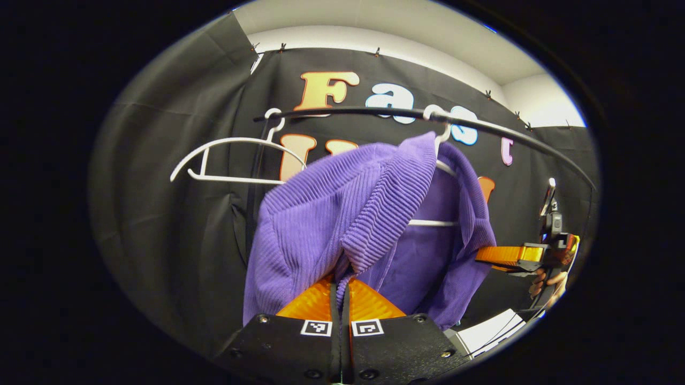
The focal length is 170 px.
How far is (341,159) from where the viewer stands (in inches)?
6.25

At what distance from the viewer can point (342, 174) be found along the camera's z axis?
0.507ft

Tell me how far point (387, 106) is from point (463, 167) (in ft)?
1.938

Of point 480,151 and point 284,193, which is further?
point 480,151

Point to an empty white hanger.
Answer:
(235, 161)

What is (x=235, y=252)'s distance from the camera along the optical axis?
2.267ft

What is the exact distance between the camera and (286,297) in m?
0.109

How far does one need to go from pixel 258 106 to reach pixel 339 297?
2.900ft

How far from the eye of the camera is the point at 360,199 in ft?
0.430

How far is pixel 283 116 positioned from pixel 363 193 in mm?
301

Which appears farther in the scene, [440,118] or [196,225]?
[196,225]

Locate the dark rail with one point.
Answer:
(514,134)

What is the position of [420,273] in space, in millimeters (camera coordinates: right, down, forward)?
(117, 133, 213)

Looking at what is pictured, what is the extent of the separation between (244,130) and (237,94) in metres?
0.241

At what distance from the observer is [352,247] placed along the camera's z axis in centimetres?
11.3

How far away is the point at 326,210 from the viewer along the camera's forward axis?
0.470 feet

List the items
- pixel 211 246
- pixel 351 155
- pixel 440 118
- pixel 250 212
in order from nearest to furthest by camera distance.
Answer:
pixel 351 155 < pixel 440 118 < pixel 250 212 < pixel 211 246

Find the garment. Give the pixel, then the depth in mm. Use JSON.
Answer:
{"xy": [342, 214], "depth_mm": 130}

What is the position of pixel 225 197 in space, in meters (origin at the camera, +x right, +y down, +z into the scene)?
(-0.542, 0.012, 0.662)

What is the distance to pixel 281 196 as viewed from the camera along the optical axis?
5.84 inches
